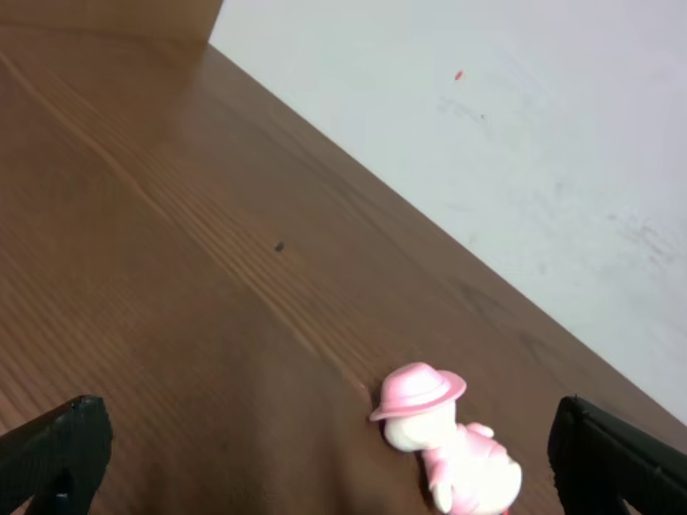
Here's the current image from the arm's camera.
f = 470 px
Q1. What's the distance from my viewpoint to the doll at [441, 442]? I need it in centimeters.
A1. ~30.0 cm

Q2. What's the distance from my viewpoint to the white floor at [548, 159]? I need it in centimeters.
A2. ~56.1 cm

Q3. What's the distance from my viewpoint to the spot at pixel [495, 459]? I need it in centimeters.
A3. ~29.4 cm

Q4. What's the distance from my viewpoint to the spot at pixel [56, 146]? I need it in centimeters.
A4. ~36.1 cm

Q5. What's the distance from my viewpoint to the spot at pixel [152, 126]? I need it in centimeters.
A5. ~45.6 cm

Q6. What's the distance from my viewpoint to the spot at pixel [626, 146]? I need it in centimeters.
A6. ~52.4 cm

